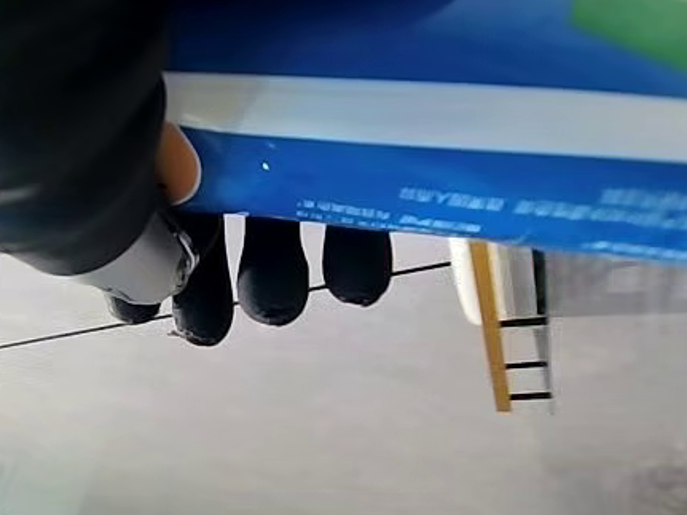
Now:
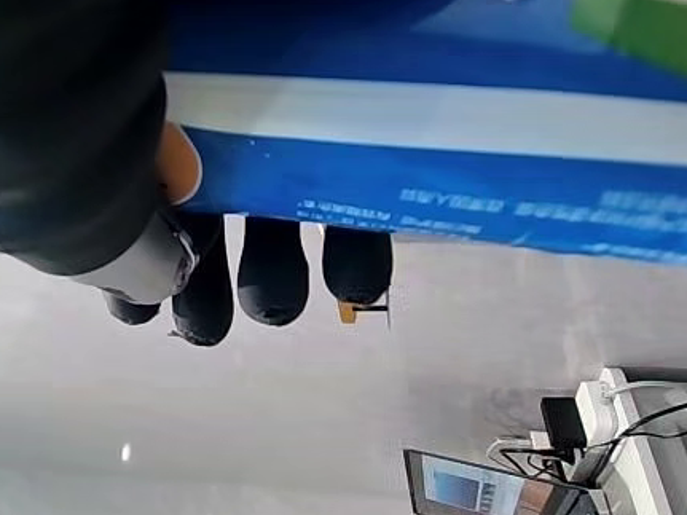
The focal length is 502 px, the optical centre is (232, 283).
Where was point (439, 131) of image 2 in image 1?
on the gripper
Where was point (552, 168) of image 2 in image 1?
on the gripper
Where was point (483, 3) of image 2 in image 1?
on the gripper
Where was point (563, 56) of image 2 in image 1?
on the gripper
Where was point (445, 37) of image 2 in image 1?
on the gripper
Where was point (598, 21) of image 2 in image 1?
on the gripper
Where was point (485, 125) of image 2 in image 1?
on the gripper
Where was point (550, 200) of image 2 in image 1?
on the gripper
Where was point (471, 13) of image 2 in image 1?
on the gripper
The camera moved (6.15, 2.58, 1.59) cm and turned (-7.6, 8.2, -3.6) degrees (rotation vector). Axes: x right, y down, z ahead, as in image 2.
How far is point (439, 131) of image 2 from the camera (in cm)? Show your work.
Same point in image 1: it moves with the camera, so can't triangulate
Estimated depth ≈ 7.8 cm
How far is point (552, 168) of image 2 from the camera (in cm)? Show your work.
Same point in image 1: it moves with the camera, so can't triangulate
Estimated depth ≈ 7.5 cm
